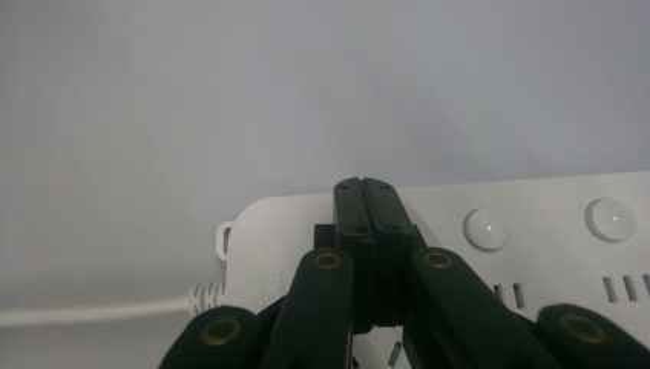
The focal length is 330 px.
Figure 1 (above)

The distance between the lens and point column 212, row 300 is 4.6 inches.
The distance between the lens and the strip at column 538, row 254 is 4.4 inches.
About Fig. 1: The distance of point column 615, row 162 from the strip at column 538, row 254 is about 3.2 inches.
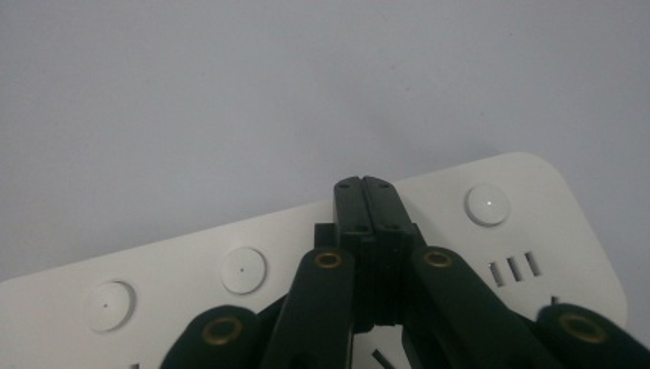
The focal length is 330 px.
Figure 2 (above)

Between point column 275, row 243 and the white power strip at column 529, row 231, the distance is 3.4 inches.
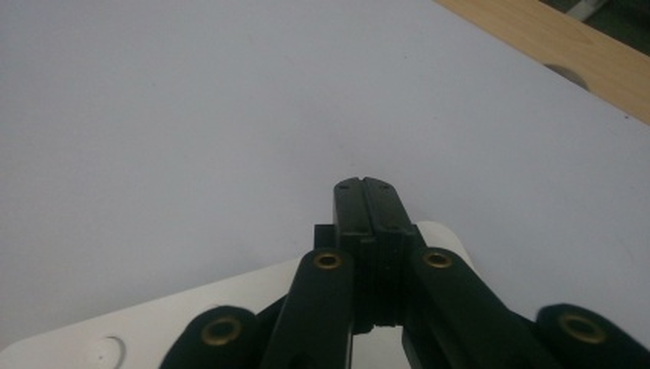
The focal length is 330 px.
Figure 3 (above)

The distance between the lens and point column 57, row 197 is 7.6 inches.
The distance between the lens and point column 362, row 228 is 3.1 inches.
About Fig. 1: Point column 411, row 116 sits 6.3 inches from the camera.
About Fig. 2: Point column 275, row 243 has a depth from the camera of 4.4 inches.
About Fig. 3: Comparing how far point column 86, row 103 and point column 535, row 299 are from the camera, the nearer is point column 535, row 299.
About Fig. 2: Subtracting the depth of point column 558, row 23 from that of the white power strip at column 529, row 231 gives -2.9 inches.
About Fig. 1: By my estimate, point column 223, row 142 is 6.2 inches from the camera.
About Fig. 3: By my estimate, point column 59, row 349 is 5.2 inches from the camera.
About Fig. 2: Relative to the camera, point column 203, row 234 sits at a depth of 4.4 inches.
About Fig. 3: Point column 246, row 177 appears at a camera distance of 8.0 inches.
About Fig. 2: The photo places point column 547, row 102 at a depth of 6.6 inches.
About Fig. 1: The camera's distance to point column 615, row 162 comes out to 6.0 inches.
